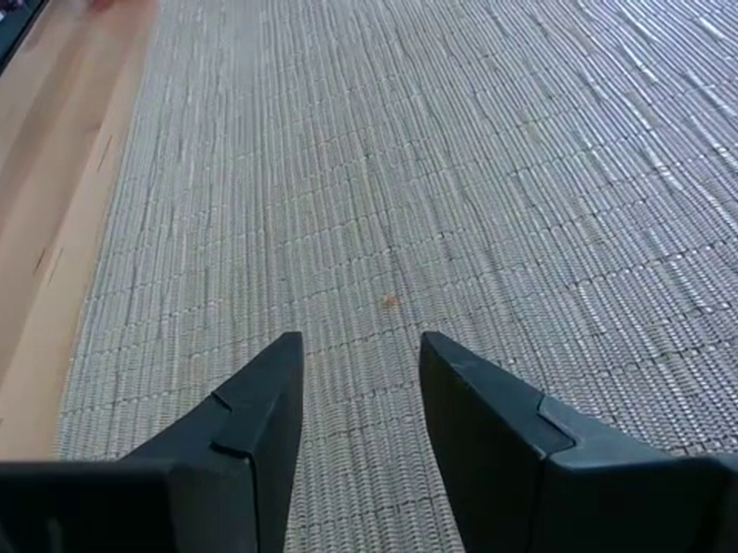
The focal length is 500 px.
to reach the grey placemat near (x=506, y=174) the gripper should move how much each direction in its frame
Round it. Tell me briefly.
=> The move is 0.06 meters to the right, 0.02 meters up and 0.10 meters forward.
